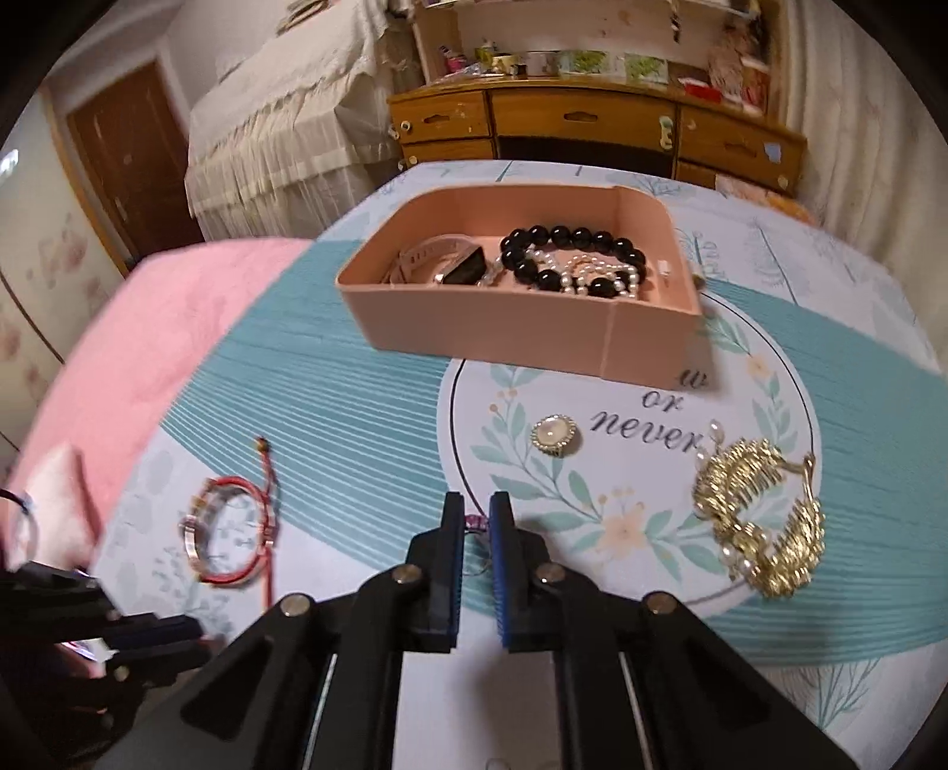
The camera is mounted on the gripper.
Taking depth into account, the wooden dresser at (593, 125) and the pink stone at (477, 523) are 97.9 centimetres apart.
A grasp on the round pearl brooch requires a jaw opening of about 1.8 centimetres.
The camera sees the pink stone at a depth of 13.7 centimetres.
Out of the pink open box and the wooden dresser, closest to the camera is the pink open box.
